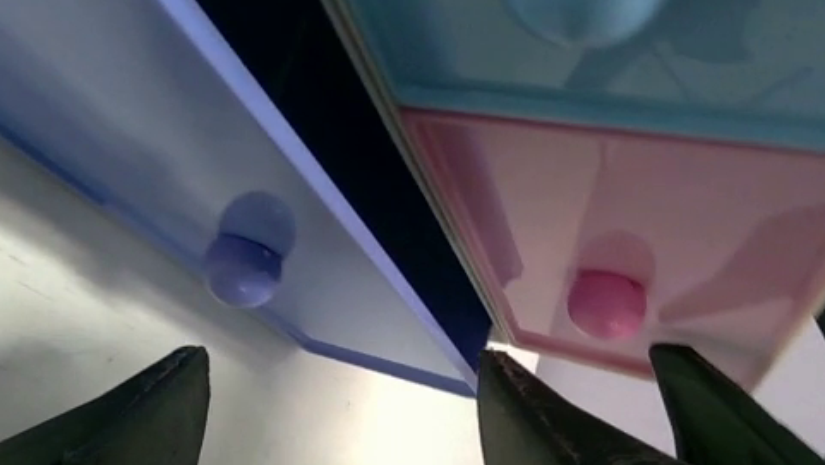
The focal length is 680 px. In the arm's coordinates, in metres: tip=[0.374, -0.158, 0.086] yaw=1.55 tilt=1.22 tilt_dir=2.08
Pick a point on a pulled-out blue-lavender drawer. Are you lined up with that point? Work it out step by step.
Pulled-out blue-lavender drawer: pixel (86, 93)
Going straight down, the gripper lands at: (94, 311)
Gap right in the picture ≈ -0.032 m
Gap up in the picture ≈ 0.060 m
Picture right, in the arm's axes = (cos(yaw), sin(yaw)) = (cos(1.55), sin(1.55)) = (0.021, 1.000)
Picture up, in the arm's axes = (-sin(yaw), cos(yaw)) = (-1.000, 0.021)
Move = gap right × picture right + gap up × picture up = -0.032 × (0.021, 1.000) + 0.060 × (-1.000, 0.021) = (-0.061, -0.031) m
New position = tip + move = (0.374, -0.158) + (-0.061, -0.031) = (0.313, -0.189) m
Length of the move = √((-0.061)² + (-0.031)²) = 0.068 m
Lined up (within 0.02 m)? 0.068 ≥ 0.02, so no
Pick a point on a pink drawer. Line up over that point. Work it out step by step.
Pink drawer: pixel (686, 230)
Going straight down, the gripper lands at: (94, 311)
Gap right in the picture ≈ 0.020 m
Gap up in the picture ≈ 0.032 m
Picture right, in the arm's axes = (cos(yaw), sin(yaw)) = (cos(1.55), sin(1.55)) = (0.021, 1.000)
Picture up, in the arm's axes = (-sin(yaw), cos(yaw)) = (-1.000, 0.021)
Move = gap right × picture right + gap up × picture up = 0.020 × (0.021, 1.000) + 0.032 × (-1.000, 0.021) = (-0.032, 0.021) m
New position = tip + move = (0.374, -0.158) + (-0.032, 0.021) = (0.342, -0.137) m
Length of the move = √((-0.032)² + 0.021²) = 0.038 m
Lined up already (within 0.02 m)? 0.038 ≥ 0.02, so no
